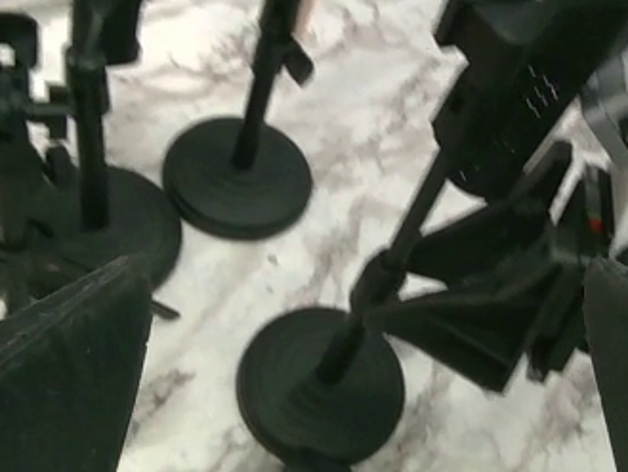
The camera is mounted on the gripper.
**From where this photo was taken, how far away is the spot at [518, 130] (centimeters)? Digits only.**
29.4

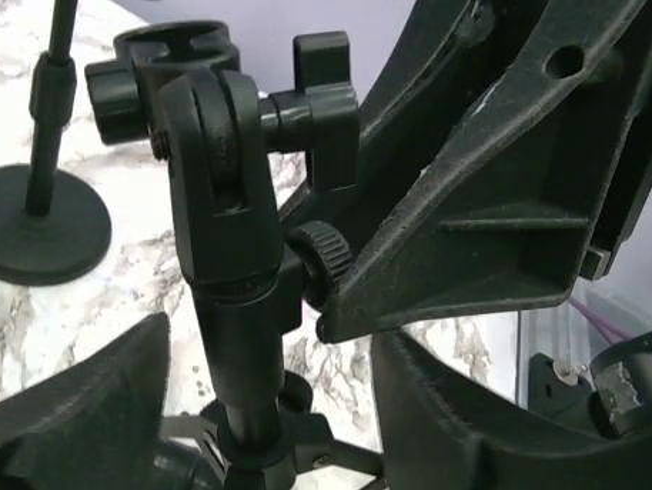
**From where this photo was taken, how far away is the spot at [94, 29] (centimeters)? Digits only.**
60.5

